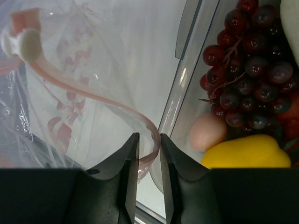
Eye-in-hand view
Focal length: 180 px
For the fingertips to be even with the yellow pepper at column 248, row 151, the arm must advance 1.5 cm.
In the left-right direction, the yellow pepper at column 248, row 151 is displaced from the claw by 10.8 cm to the right.
